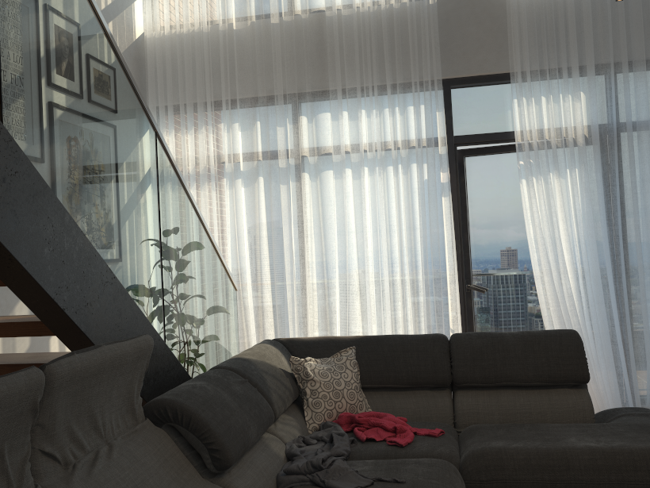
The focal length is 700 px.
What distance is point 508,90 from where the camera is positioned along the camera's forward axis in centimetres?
537

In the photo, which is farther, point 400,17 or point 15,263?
point 400,17

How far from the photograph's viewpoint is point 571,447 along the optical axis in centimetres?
277

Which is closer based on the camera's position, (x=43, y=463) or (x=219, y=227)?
(x=43, y=463)

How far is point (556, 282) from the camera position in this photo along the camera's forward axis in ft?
16.1

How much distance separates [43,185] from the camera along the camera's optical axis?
196 centimetres

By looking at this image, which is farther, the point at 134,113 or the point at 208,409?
the point at 134,113

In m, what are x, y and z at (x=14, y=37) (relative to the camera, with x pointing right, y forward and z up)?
(-0.86, 1.92, 0.57)

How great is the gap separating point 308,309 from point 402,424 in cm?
231

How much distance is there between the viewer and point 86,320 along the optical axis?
2158 mm

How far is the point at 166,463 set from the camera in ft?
7.01

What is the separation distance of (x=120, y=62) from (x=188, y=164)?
115 inches

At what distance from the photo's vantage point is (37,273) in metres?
1.90

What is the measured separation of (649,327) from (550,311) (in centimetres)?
75

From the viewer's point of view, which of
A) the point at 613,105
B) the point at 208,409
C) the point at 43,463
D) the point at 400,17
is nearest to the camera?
the point at 43,463

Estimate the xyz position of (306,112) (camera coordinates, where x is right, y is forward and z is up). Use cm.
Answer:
(-14, 541, 102)

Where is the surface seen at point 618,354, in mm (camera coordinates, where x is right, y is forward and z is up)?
(2013, 4897, -755)

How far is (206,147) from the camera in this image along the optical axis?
546cm

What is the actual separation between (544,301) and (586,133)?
4.13 ft

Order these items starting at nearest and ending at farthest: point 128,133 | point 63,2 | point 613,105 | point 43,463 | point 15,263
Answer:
point 43,463
point 15,263
point 63,2
point 128,133
point 613,105

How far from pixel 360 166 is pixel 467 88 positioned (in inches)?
41.4

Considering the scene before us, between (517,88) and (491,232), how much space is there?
114cm

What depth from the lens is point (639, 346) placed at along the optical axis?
5020mm
